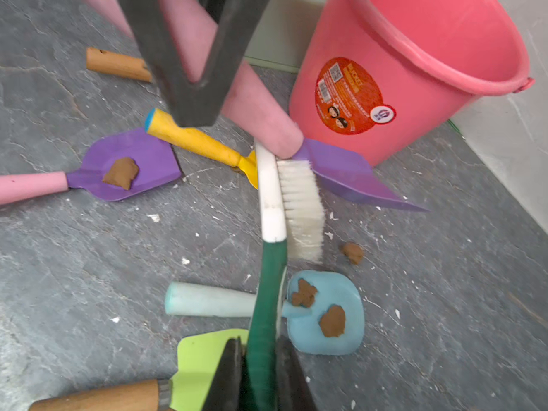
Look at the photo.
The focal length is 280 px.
How much does the white brush measure along its longest side (centimetres)?
Answer:
4.4
Need the farther of the wooden handle and the white brush from the camera.
Answer:
wooden handle
Give me the range from the camera to the coral-pink bucket. In centimetres, please.
Answer:
20.2
How wide must the gripper open to fit around the white brush (centimetres)?
Answer:
1.6
